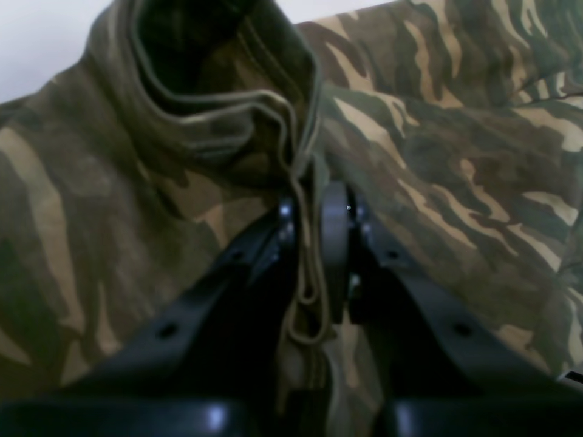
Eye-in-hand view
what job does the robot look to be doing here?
handling or folding a garment
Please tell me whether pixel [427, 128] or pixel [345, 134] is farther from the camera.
pixel [427, 128]
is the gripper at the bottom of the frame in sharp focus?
no, it's dark and blurry
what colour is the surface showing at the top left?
pale white or light grey
